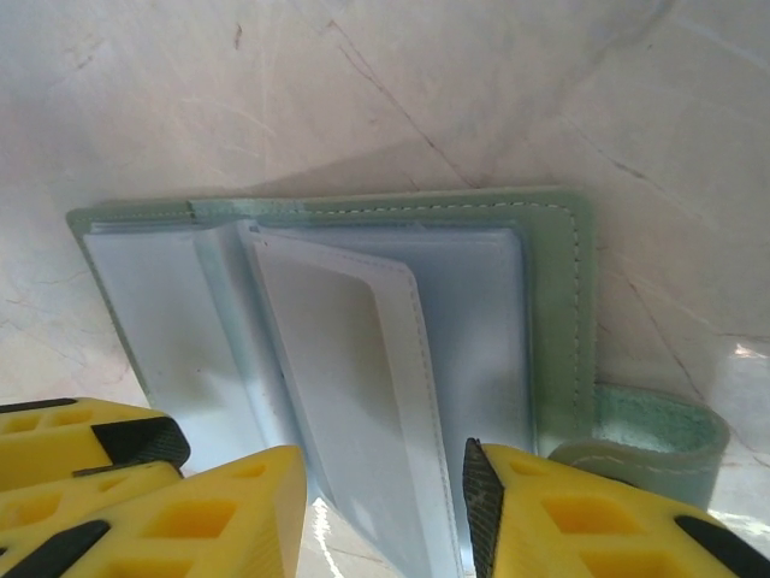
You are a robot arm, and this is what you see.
<question>How far above or below the gripper's pointing line is the tab clasp at (650, 434) in the wrist camera image?</question>
<answer>6 millimeters up</answer>
<question>Estimate the distance between the camera and the tab clasp at (650, 434).</question>
<answer>92 millimeters</answer>
<question>am i left of the tab clasp at (650, 434)
Yes or no?</question>
<answer>yes</answer>
